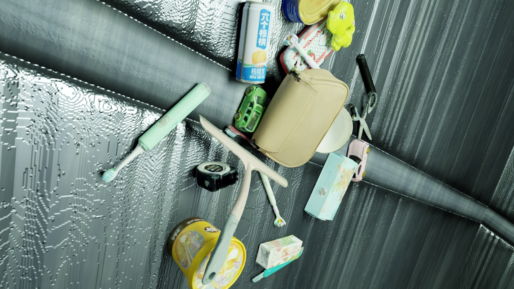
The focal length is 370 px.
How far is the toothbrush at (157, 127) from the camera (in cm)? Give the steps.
Opposite edges: (104, 181), (207, 86)
Actual size across the line of sight ≈ 22.7 cm
Size in pixels = √((207 - 104)² + (181 - 86)²) = 140 px
Distance from the camera = focal length × actual size / size in pixels = 370 × 22.7 / 140 = 60.0 cm
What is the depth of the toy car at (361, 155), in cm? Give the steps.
Opposite edges: (360, 139), (352, 181)
Actual size across the line of sight ≈ 11.6 cm
Size in pixels = √((360 - 352)² + (181 - 139)²) = 43 px
Distance from the camera = focal length × actual size / size in pixels = 370 × 11.6 / 43 = 99.8 cm
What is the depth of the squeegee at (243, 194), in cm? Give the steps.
Opposite edges: (201, 115), (203, 284)
Actual size across the line of sight ≈ 29.0 cm
Size in pixels = √((203 - 201)² + (284 - 115)²) = 169 px
Distance from the camera = focal length × actual size / size in pixels = 370 × 29.0 / 169 = 63.5 cm
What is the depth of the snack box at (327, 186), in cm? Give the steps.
Opposite edges: (344, 156), (317, 218)
Actual size across the line of sight ≈ 17.9 cm
Size in pixels = √((344 - 317)² + (218 - 156)²) = 68 px
Distance from the camera = focal length × actual size / size in pixels = 370 × 17.9 / 68 = 97.4 cm
